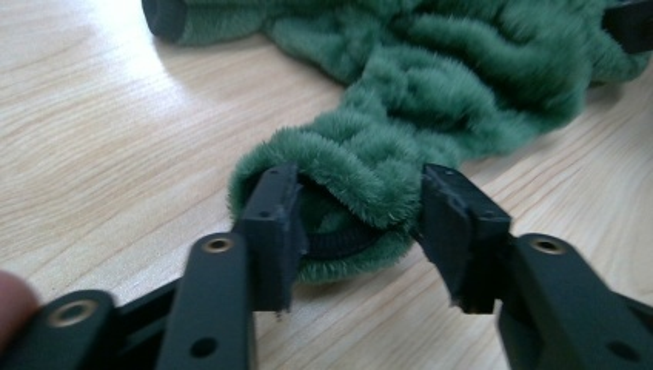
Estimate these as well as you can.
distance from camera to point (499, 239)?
7.0 cm
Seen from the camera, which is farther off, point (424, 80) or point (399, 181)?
point (424, 80)
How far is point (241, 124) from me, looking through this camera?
13.6 cm
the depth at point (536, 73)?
13.7 cm
